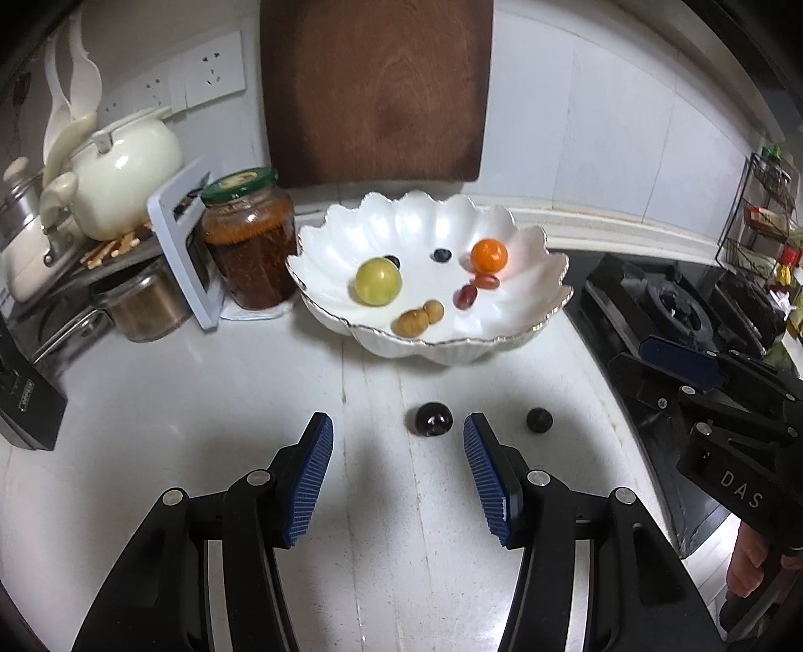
Please work out how wide the blueberry at column 433, row 417 is.

0.028 metres

How wide does the hand have to open to take the green fruit?

0.046 metres

How far off is the white scalloped bowl from whoever took this picture?

0.393 metres

